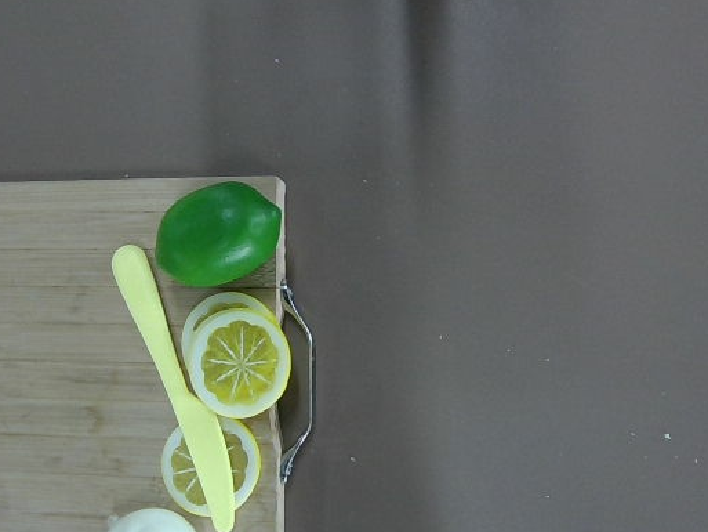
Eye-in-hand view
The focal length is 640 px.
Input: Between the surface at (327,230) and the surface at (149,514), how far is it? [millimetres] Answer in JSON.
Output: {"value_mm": 189}
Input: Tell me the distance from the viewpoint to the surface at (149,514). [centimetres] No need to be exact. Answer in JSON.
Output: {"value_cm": 35}
